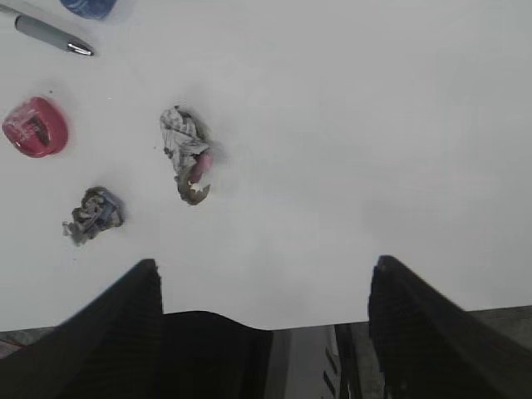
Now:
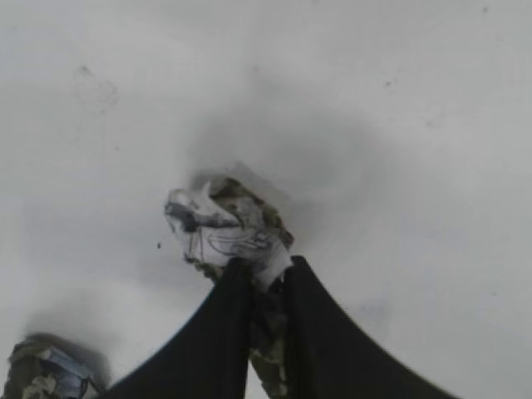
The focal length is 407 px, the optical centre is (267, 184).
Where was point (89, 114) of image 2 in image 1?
[134, 85]
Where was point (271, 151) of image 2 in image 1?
[202, 106]
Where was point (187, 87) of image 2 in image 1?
[171, 77]
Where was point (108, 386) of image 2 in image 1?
[124, 220]
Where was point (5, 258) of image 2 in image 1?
[93, 145]
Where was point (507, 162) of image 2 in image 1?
[300, 119]
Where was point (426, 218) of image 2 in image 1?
[269, 144]
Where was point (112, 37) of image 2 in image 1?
[146, 57]
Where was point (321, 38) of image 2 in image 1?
[220, 62]
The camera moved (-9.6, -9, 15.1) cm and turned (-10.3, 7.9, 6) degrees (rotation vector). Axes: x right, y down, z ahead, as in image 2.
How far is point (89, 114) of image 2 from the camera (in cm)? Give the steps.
Same point in image 1: (134, 85)
Lens distortion: small
Corrected for the turn = (134, 85) rotated by (10.3, -7.9, -6) degrees = (42, 14)
Disparity in y = 14 - 114 = -100 px
Pixels from centre = 14 - 184 = -170 px
Depth = (focal length * move down - pixels from centre * move ahead) / disparity = (407 * (-9) - (-170) * 15.1) / (-100) = (-3663 - (-2567)) / (-100) = -1096 / (-100) = 11.0 cm
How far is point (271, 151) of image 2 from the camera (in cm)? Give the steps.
Same point in image 1: (202, 106)
Lens distortion: small
Corrected for the turn = (202, 106) rotated by (10.3, -7.9, -6) degrees = (125, 33)
Disparity in x = 125 - 271 = -146 px
Pixels from centre = 125 - 267 = -142 px
Depth = (focal length * move right - pixels from centre * move ahead) / disparity = (407 * (-9.6) - (-142) * 15.1) / (-146) = (-3907.2 - (-2144.2)) / (-146) = -1763 / (-146) = 12.1 cm
